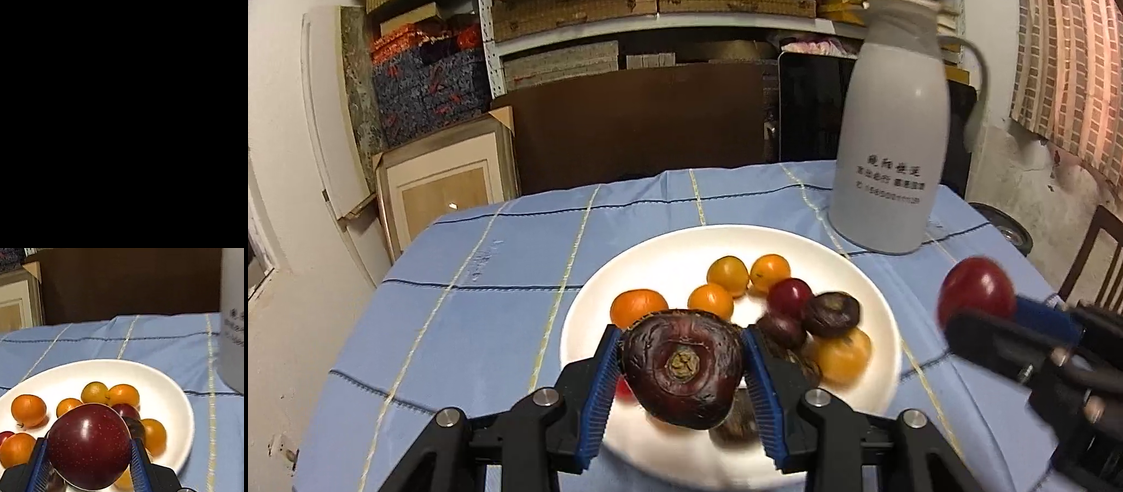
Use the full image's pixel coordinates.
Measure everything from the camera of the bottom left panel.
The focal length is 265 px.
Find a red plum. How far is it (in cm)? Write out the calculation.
Pixel: (88, 447)
Opposite edges: (60, 416), (121, 476)
Apparent size = √((121 - 60)² + (476 - 416)²) = 86 px
Actual size ≈ 3.8 cm
Depth = focal length × actual size / apparent size = 265 × 3.8 / 86 = 11.7 cm
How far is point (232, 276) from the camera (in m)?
0.26
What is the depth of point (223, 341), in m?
0.32
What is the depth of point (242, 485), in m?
0.21
